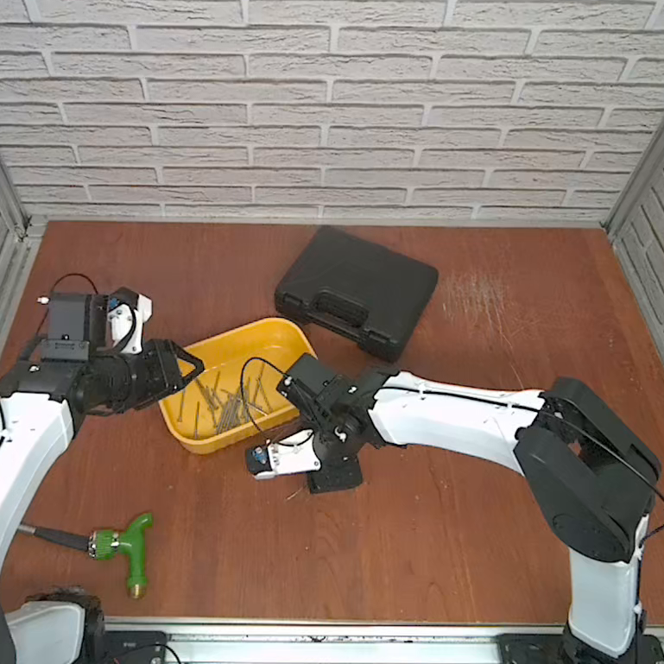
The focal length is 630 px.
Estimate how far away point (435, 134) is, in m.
1.114
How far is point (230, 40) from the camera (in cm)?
97.9
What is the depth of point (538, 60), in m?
1.002
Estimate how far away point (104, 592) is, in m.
0.804
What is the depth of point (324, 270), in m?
1.097
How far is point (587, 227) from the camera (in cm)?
124.7
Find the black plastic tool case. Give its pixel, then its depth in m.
(376, 294), 1.045 m
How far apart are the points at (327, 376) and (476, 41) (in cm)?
59.5
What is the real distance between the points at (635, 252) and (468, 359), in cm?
44.7
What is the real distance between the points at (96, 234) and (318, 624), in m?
0.798
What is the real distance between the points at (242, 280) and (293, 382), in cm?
41.9
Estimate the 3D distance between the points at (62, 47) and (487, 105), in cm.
70.6
